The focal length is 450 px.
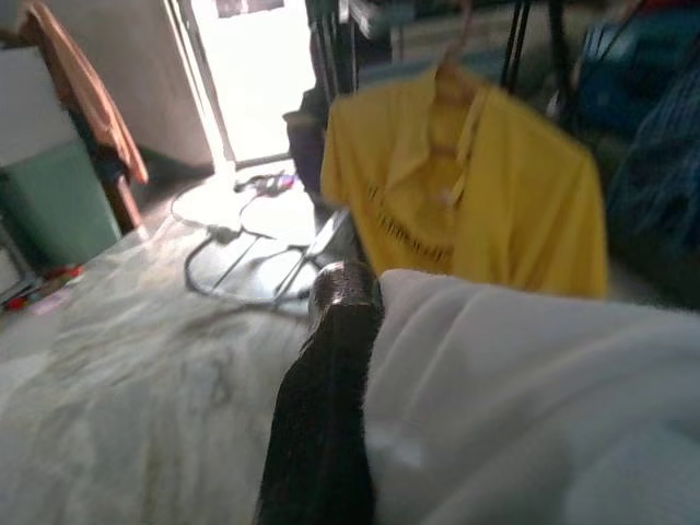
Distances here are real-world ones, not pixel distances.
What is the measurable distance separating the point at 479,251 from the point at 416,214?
0.326ft

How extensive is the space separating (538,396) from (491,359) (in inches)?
0.42

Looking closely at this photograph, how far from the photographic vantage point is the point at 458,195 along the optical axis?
1.884 ft

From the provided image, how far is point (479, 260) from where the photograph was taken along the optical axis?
0.582 m

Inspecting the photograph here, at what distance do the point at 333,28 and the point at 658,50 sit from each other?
71.8cm

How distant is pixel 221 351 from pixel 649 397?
1334mm

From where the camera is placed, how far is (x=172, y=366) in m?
1.269

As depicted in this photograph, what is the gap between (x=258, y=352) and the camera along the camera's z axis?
1263mm

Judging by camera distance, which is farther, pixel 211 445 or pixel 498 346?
pixel 211 445

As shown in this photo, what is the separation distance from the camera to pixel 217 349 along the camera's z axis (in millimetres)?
1303

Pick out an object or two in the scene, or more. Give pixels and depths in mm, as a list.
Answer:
- white cloth (536, 406): 58 mm

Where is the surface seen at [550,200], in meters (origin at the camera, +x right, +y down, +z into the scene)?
(0.240, -0.075, 0.539)

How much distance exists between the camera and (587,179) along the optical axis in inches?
20.24

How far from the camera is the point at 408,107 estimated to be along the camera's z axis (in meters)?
0.603

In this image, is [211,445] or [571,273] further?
[211,445]

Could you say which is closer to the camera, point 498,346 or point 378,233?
point 498,346

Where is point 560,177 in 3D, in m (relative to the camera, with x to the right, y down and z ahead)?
(0.247, -0.100, 0.527)

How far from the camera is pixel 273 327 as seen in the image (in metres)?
1.350
